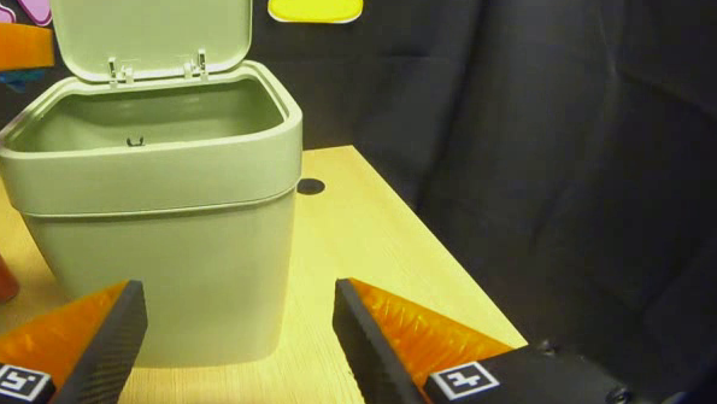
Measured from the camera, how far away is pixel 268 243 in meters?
0.249

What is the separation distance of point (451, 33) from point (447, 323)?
690 millimetres

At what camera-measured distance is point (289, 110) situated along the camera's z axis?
9.03 inches

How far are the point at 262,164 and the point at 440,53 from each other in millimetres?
607

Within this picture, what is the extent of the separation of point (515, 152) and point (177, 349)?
0.675 metres

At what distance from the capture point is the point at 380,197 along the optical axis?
666 mm

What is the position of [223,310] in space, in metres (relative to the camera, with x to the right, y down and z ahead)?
(-0.097, 0.100, 0.280)

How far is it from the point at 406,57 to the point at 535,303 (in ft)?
2.156

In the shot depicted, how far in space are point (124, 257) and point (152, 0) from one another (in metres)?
0.254

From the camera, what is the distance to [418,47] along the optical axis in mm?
665

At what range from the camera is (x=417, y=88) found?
2.411ft

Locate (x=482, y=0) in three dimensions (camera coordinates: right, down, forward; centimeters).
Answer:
(27.2, -40.8, 63.2)

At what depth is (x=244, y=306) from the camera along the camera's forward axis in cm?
28.4

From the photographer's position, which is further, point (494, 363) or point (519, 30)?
point (519, 30)

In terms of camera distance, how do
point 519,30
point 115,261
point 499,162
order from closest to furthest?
1. point 115,261
2. point 519,30
3. point 499,162

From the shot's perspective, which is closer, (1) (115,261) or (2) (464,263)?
(1) (115,261)

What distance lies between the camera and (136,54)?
293 mm

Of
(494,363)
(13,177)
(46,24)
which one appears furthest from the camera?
(46,24)

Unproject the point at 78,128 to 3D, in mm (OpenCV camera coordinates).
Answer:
(-272, -74, 302)

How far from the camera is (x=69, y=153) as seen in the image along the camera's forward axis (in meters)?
0.161

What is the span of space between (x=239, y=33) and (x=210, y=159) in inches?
7.99

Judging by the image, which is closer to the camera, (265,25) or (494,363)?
(494,363)

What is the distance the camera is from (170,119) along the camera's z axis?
362 mm
